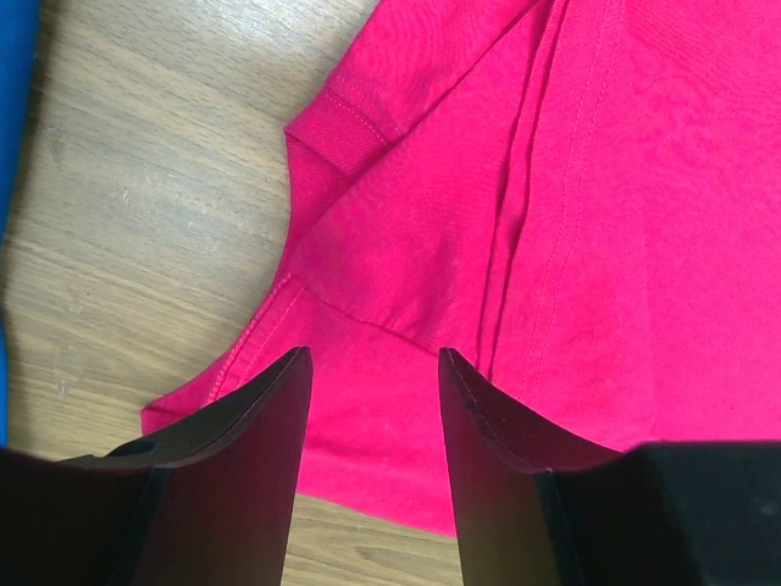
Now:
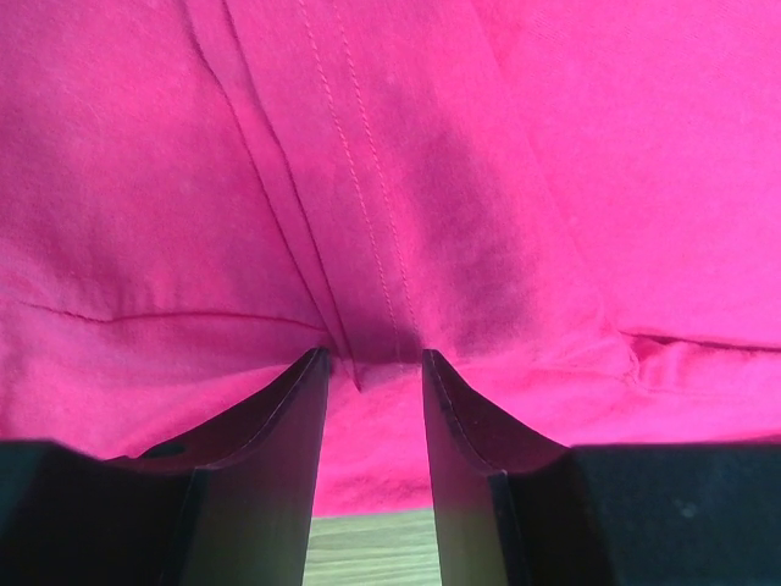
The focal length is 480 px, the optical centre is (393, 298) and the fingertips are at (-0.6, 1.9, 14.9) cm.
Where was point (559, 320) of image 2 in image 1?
[629, 414]
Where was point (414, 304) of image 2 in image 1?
[540, 378]
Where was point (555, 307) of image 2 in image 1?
[629, 404]
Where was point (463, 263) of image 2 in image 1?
[584, 359]
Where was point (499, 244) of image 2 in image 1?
[613, 353]
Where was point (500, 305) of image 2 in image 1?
[597, 394]
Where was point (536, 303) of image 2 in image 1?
[620, 398]
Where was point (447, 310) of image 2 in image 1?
[560, 389]
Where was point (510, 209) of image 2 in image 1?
[625, 334]
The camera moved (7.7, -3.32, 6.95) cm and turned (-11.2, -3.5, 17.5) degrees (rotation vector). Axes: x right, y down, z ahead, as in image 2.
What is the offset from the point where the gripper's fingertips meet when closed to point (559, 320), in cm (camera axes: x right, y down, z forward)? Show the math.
Match in image 1: (629, 414)
Lens distortion: small
Without the rotation = (629, 414) rotated by (11.2, 3.5, -17.5) degrees = (673, 240)
Disparity in x = 673 − 559 = 114 px
Pixels from centre = 673 − 393 = 280 px
Depth = (focal length × move right − pixels from centre × move ahead) ÷ disparity = (480 × 7.7 − 280 × 6.95) ÷ 114 = (3696 − 1946) ÷ 114 = 1750 ÷ 114 = 15.4 cm
Right of the camera = (x − centre x) × depth ÷ focal length = (559 − 393) × 15.4 ÷ 480 = 5.3 cm
Down from the camera = (y − centre y) × depth ÷ focal length = (320 − 298) × 15.4 ÷ 480 = 0.7 cm
Offset = (right, down, depth) − fingertips = (5.3, 0.7, 15.4) − (-0.6, 1.9, 14.9) = (5.9, -1.2, 0.5) cm
Would closing now pinch that exact spot? no
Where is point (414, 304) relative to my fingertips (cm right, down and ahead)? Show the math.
Match in image 1: (540, 378)
Lens distortion: small
Without the rotation = (540, 378) rotated by (11.2, 3.5, -17.5) degrees = (575, 232)
Disparity in x = 575 − 414 = 161 px
Pixels from centre = 575 − 393 = 182 px
Depth = (focal length × move right − pixels from centre × move ahead) ÷ disparity = (480 × 7.7 − 182 × 6.95) ÷ 161 = (3696 − 1264.9) ÷ 161 = 2431.1 ÷ 161 = 15.1 cm
Right of the camera = (x − centre x) × depth ÷ focal length = (414 − 393) × 15.1 ÷ 480 = 0.7 cm
Down from the camera = (y − centre y) × depth ÷ focal length = (304 − 298) × 15.1 ÷ 480 = 0.2 cm
Offset = (right, down, depth) − fingertips = (0.7, 0.2, 15.1) − (-0.6, 1.9, 14.9) = (1.3, -1.7, 0.2) cm
Would closing now pinch that exact spot? maybe
